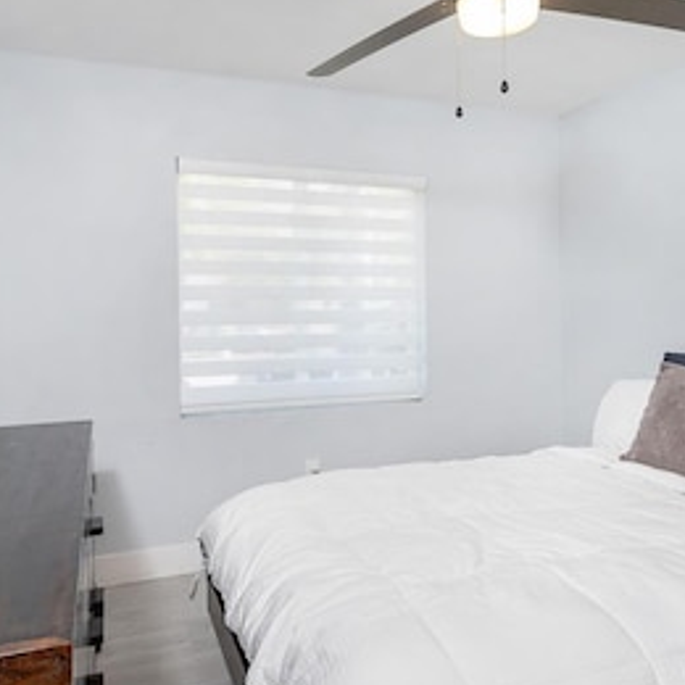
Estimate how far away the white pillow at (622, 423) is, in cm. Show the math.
Edges: (644, 378), (616, 457)
Physical span ≈ 37.2 cm
Span in the image = √((644 - 616)² + (457 - 378)²) = 84 px
Focal length ≈ 680 px
Distance = focal length × physical span / span in the image = 680 × 37.2 / 84 = 301.1 cm
